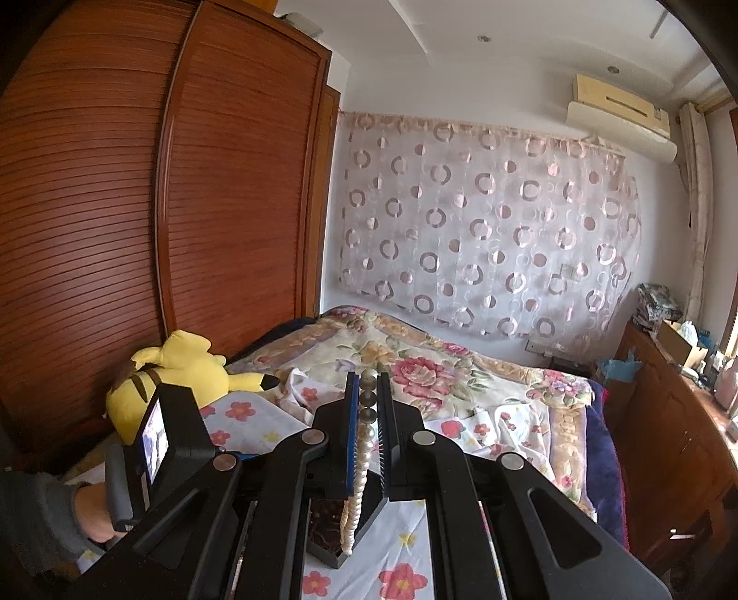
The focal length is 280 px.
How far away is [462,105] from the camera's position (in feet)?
5.087

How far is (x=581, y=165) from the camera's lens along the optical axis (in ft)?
4.222

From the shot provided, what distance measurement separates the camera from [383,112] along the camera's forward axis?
181.9 centimetres

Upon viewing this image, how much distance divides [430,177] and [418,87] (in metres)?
0.780

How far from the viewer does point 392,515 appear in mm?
308

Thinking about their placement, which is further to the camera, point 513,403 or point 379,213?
point 379,213

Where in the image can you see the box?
(330,556)

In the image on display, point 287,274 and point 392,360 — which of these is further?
point 287,274

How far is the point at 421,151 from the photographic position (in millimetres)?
1777

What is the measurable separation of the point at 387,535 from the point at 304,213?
1255mm

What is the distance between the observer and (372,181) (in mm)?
2009

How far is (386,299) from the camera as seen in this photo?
2.244 m

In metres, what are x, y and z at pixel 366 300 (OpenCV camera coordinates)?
(-0.006, -0.088, 2.327)

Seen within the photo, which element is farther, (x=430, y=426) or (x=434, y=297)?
(x=434, y=297)

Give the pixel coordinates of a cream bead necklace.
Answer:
(357, 466)

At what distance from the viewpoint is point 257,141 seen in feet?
2.863

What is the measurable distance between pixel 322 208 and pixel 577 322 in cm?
207.2

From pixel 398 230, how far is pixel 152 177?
169.6cm

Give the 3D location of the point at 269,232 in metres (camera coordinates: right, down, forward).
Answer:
(-0.408, -0.327, 1.098)
